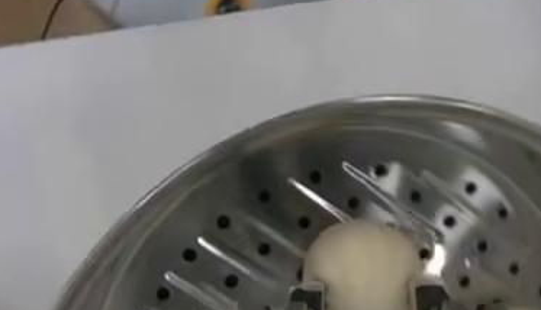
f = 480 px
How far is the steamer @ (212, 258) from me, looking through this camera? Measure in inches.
Approximately 9.6 inches.

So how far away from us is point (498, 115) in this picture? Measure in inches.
It's about 7.2 inches away.

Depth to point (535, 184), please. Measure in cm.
Around 24.4 centimeters.

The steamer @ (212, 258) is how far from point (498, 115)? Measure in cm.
Around 15.0 centimeters, point to point.

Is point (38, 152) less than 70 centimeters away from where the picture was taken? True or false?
True

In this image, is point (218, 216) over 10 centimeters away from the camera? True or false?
True

